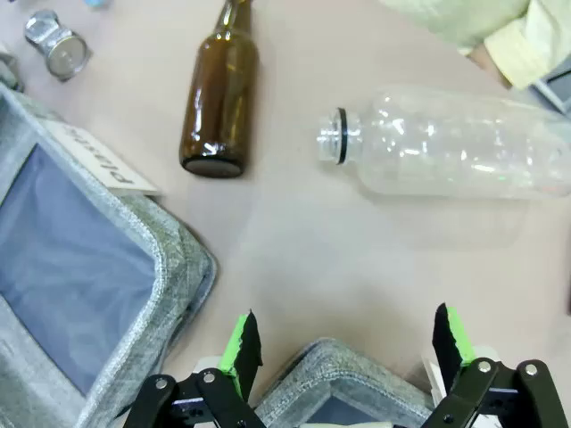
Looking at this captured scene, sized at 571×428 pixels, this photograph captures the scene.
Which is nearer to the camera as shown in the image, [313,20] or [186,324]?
[186,324]

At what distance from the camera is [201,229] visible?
253 millimetres

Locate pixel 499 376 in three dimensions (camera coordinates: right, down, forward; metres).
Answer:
(0.067, 0.047, 0.076)

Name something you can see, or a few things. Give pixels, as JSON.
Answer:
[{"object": "large clear bottle", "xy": [455, 144]}]

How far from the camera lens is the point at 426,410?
0.521 feet

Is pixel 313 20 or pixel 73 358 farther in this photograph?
pixel 313 20

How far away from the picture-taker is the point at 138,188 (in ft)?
0.741

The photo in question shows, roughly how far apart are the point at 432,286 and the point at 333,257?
0.282 ft

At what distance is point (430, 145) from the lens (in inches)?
7.40

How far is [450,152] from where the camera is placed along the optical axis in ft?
0.619

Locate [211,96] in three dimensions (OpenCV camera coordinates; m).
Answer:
(-0.050, -0.092, 0.220)

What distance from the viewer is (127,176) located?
9.04 inches

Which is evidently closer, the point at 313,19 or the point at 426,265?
the point at 426,265

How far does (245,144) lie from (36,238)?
0.731 feet

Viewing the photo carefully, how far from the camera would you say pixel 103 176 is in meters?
0.193

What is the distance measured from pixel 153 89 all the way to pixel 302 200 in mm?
175

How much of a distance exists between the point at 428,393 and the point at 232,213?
0.222 metres

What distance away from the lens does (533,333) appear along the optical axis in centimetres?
22.7
